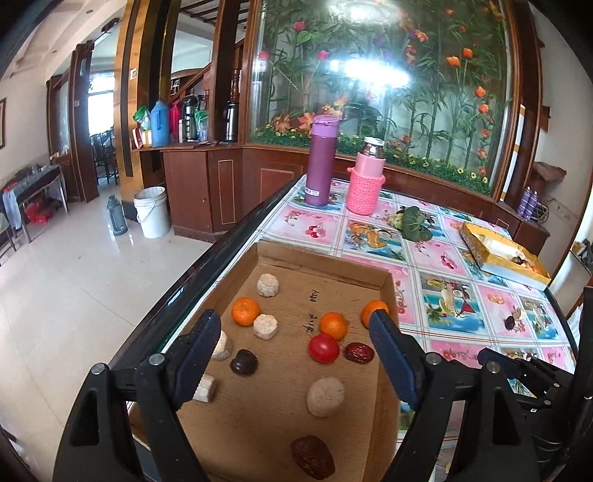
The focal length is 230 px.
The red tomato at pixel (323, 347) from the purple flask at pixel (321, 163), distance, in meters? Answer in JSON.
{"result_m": 0.418}
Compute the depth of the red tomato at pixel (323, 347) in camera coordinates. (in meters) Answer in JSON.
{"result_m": 0.206}
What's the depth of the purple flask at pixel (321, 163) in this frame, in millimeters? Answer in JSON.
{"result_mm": 500}
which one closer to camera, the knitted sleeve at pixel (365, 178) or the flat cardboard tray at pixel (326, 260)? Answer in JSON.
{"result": "flat cardboard tray"}
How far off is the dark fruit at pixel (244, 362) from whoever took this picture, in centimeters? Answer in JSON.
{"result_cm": 19.0}
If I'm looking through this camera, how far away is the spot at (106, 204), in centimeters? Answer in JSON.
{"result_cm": 216.2}
